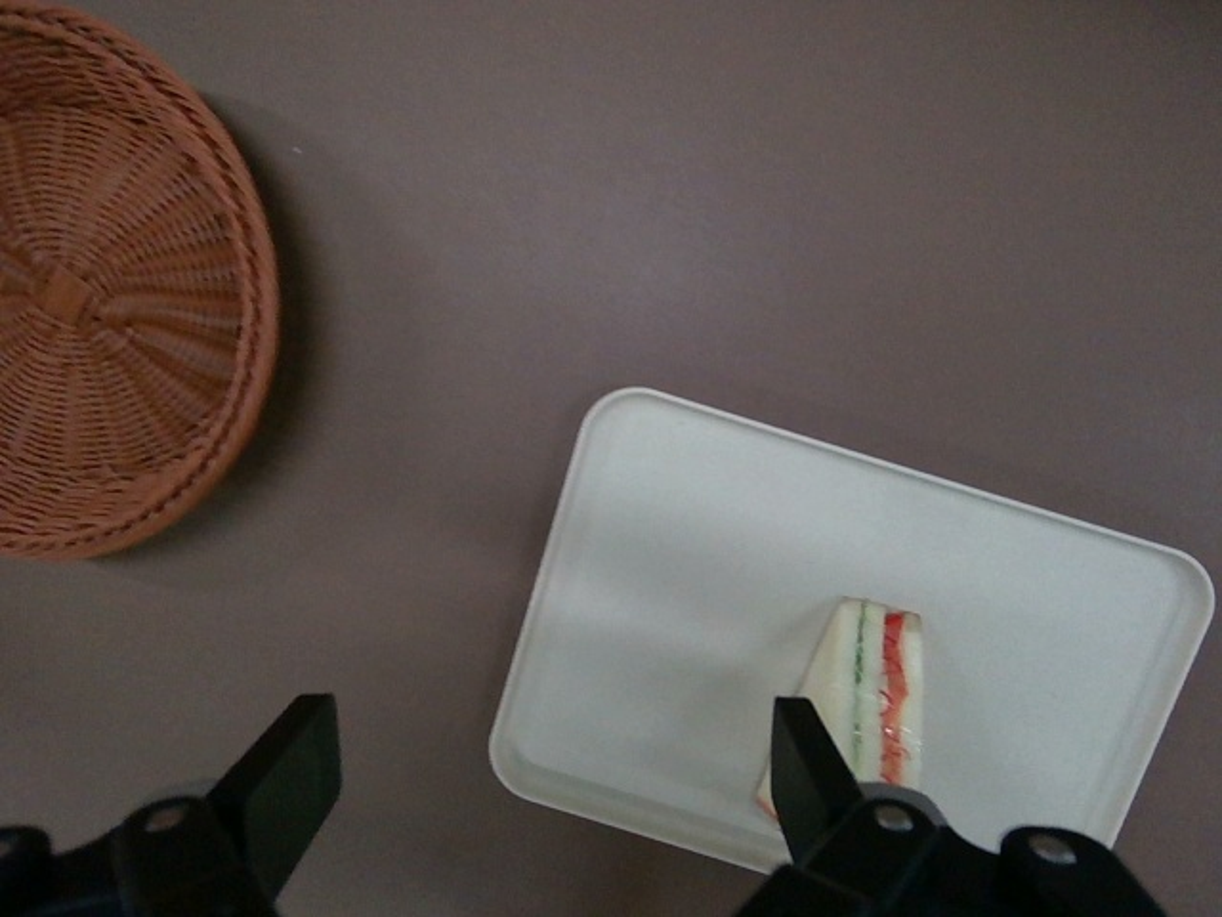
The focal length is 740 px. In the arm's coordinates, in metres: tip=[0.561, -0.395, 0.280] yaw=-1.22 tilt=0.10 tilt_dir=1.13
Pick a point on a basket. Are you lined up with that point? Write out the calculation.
Basket: at (115, 304)
Where the gripper would land: (625, 510)
Error right in the picture ≈ -0.297 m
Error up in the picture ≈ 0.126 m
Picture right, in the arm's axes = (cos(yaw), sin(yaw)) = (cos(-1.22), sin(-1.22)) = (0.344, -0.939)
Picture up, in the arm's axes = (-sin(yaw), cos(yaw)) = (0.939, 0.344)
Move = error right * picture right + error up * picture up = -0.297 * (0.344, -0.939) + 0.126 * (0.939, 0.344) = (0.016, 0.322) m
New position = tip + move = (0.561, -0.395) + (0.016, 0.322) = (0.577, -0.073) m
Distance to move = sqrt(0.016^2 + 0.322^2) = 0.322 m
Lined up (within 0.02 m)? 0.322 >= 0.02, so no
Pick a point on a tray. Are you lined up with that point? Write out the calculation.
Tray: at (690, 593)
Where the gripper would land: (625, 510)
Error right in the picture ≈ 0.039 m
Error up in the picture ≈ -0.050 m
Picture right, in the arm's axes = (cos(yaw), sin(yaw)) = (cos(-1.22), sin(-1.22)) = (0.344, -0.939)
Picture up, in the arm's axes = (-sin(yaw), cos(yaw)) = (0.939, 0.344)
Move = error right * picture right + error up * picture up = 0.039 * (0.344, -0.939) + (-0.050) * (0.939, 0.344) = (-0.034, -0.054) m
New position = tip + move = (0.561, -0.395) + (-0.034, -0.054) = (0.527, -0.449) m
Distance to move = sqrt((-0.034)^2 + (-0.054)^2) = 0.064 m
Lined up (within 0.02 m)? 0.064 >= 0.02, so no
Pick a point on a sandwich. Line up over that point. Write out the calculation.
Sandwich: at (873, 686)
Where the gripper would land: (625, 510)
Error right in the picture ≈ 0.137 m
Error up in the picture ≈ -0.092 m
Picture right, in the arm's axes = (cos(yaw), sin(yaw)) = (cos(-1.22), sin(-1.22)) = (0.344, -0.939)
Picture up, in the arm's axes = (-sin(yaw), cos(yaw)) = (0.939, 0.344)
Move = error right * picture right + error up * picture up = 0.137 * (0.344, -0.939) + (-0.092) * (0.939, 0.344) = (-0.039, -0.160) m
New position = tip + move = (0.561, -0.395) + (-0.039, -0.160) = (0.522, -0.555) m
Distance to move = sqrt((-0.039)^2 + (-0.160)^2) = 0.165 m
Lined up to begin with (within 0.02 m)? 0.165 >= 0.02, so no
